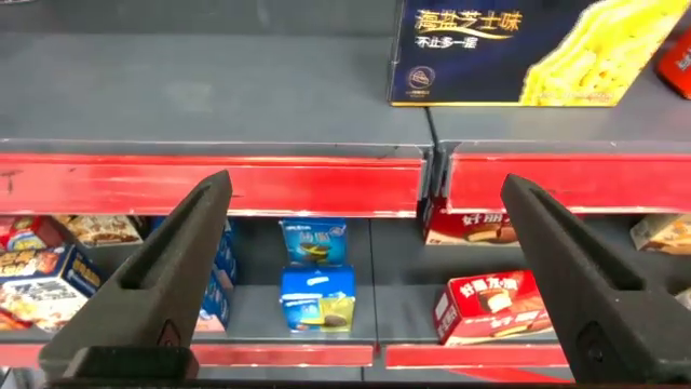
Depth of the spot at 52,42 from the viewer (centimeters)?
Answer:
30.7
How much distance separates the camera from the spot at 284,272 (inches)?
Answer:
18.8
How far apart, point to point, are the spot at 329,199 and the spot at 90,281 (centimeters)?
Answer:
45.4
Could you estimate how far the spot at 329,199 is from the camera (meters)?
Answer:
0.234
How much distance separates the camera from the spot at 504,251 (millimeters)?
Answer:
642
